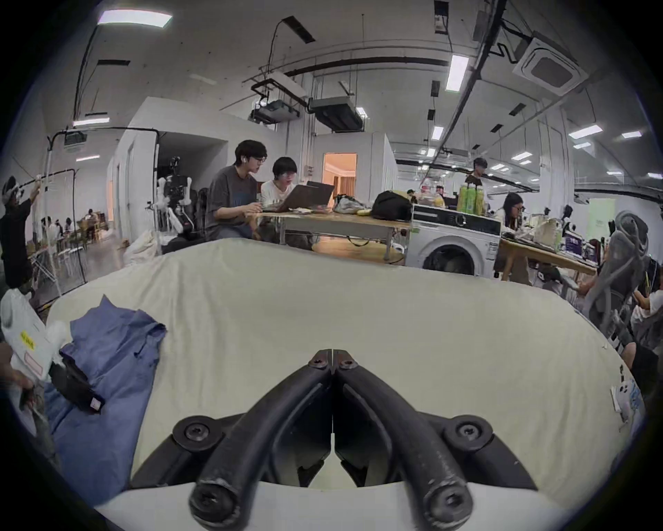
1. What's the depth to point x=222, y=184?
1.234 metres
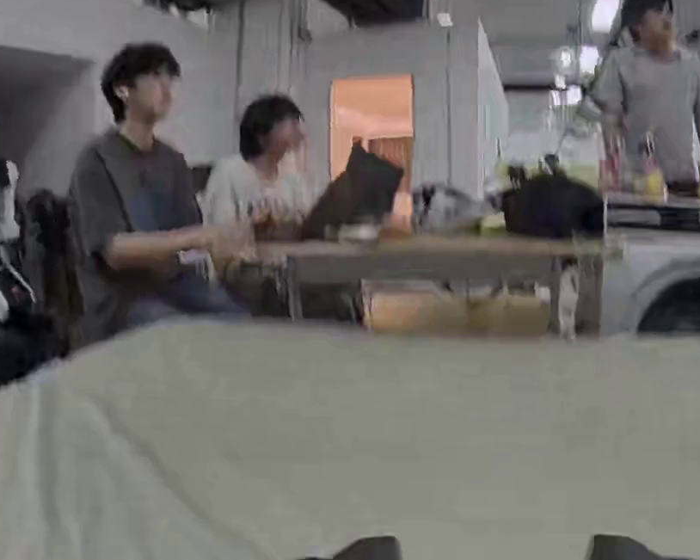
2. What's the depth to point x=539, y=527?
0.346 metres
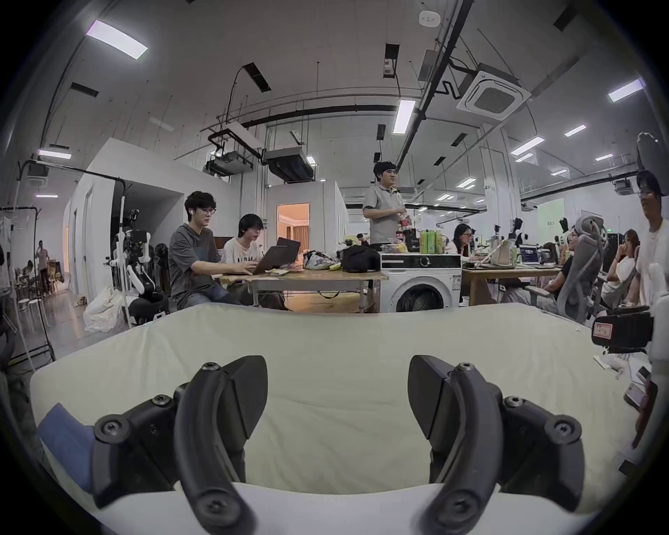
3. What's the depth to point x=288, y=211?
6.481 metres
